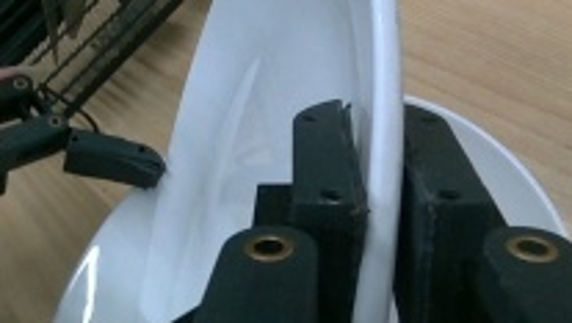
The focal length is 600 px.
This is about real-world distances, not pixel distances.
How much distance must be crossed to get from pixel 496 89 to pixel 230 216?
4.91 inches

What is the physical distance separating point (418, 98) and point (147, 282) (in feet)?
0.469

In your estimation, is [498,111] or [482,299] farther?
[498,111]

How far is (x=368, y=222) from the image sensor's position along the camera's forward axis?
0.266 feet

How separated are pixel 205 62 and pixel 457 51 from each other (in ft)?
0.383

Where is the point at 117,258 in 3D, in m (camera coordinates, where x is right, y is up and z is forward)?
(-0.072, -0.041, 0.267)

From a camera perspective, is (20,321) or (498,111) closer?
(498,111)

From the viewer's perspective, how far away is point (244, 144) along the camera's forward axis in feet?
0.757

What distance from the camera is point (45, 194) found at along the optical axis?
0.343m

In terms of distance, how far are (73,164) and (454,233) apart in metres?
0.206

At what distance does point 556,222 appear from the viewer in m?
0.189

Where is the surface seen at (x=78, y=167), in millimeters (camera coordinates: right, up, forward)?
(-85, -2, 252)

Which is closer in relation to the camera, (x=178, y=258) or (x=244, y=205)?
(x=244, y=205)

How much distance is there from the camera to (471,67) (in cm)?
26.5

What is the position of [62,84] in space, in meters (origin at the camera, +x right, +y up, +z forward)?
(-0.135, 0.047, 0.365)

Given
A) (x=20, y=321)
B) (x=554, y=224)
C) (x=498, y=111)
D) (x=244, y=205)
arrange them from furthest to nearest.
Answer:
(x=20, y=321), (x=498, y=111), (x=244, y=205), (x=554, y=224)

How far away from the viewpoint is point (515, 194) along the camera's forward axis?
0.665 feet

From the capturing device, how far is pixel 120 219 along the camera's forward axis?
273mm

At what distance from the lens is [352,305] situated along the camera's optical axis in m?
0.079

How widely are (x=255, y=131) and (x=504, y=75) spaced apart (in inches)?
4.46

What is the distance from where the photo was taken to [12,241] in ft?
1.097

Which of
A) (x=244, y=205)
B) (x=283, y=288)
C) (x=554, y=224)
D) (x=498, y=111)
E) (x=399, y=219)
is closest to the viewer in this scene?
(x=283, y=288)
